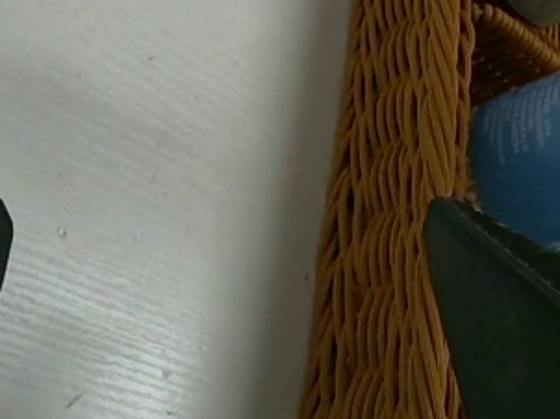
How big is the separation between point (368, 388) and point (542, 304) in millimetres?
128

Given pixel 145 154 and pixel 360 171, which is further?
pixel 360 171

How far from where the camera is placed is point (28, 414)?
187 millimetres

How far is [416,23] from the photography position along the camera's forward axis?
26.2 cm

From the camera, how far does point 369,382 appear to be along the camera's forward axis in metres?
0.219

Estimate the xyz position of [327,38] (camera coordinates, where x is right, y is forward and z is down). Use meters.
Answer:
(0.019, 0.295, -0.071)

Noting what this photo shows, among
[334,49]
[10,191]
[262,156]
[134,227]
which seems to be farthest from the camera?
[334,49]

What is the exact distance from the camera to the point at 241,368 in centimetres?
23.0

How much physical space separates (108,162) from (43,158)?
2.1 cm

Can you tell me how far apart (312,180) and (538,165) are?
0.259 feet

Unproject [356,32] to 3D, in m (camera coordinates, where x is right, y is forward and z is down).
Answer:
(0.032, 0.295, -0.073)

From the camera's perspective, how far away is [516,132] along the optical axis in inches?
9.37

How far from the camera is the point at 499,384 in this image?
112 mm

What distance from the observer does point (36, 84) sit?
0.687 ft

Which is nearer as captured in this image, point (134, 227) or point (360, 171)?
point (134, 227)

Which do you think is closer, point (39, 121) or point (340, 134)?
point (39, 121)

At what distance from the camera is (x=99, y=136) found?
0.717 ft

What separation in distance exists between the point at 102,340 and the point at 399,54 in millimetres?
146

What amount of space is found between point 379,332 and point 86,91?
0.115 meters

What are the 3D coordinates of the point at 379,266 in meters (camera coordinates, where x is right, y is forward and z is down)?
(0.031, 0.235, 0.017)

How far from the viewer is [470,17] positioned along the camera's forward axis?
0.251 metres

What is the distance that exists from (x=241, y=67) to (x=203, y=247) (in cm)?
7.1

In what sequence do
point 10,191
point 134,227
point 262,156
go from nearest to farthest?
point 10,191
point 134,227
point 262,156
